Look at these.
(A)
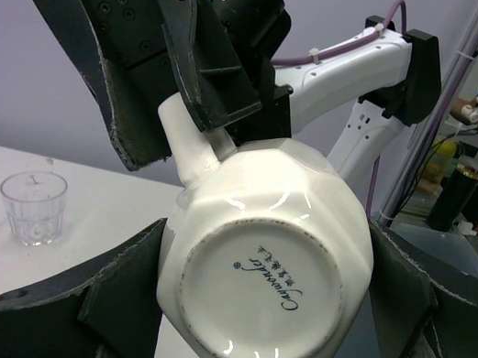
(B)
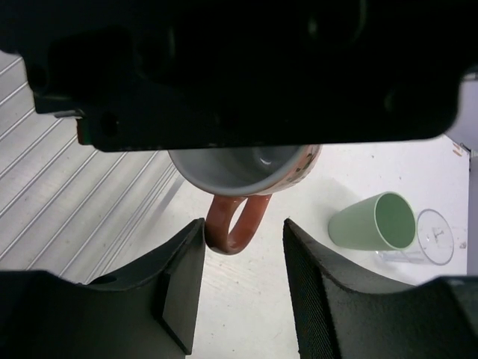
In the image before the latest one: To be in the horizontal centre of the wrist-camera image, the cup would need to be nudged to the right.
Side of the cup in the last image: right.
